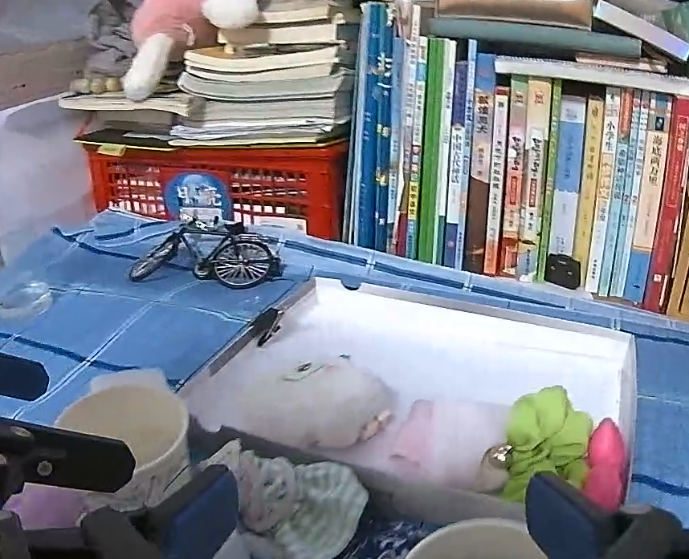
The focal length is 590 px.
Measured from the camera, the closer of the spot at pixel <161, 135> and the spot at pixel <585, 299> is the spot at pixel <585, 299>.
Out of the spot at pixel <212, 23> and the spot at pixel <472, 415>, closest to the camera is the spot at pixel <472, 415>.
The spot at pixel <207, 15> and the spot at pixel <585, 299> are 51 cm apart.
Judging by eye, the spot at pixel <148, 340> is 51 cm from the camera.
Looking through the camera, the spot at pixel <460, 252> is about 65 cm away.
